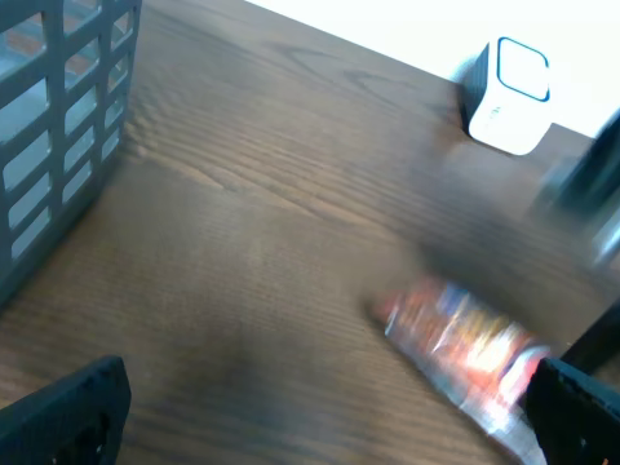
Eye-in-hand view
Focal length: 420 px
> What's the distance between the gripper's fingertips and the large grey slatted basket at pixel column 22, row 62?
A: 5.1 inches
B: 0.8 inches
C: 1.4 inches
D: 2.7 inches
A
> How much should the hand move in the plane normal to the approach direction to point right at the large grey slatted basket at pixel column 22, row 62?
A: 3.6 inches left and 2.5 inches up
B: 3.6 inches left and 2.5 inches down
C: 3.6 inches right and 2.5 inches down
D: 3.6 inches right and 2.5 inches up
A
